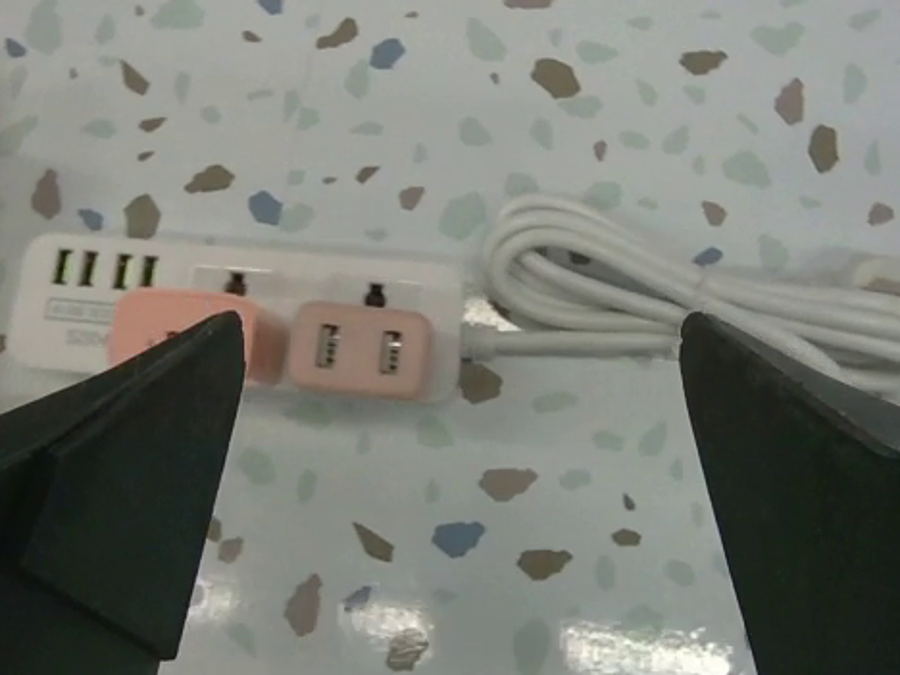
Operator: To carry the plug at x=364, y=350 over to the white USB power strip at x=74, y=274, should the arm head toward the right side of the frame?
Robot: no
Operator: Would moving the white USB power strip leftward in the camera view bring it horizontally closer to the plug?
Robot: no
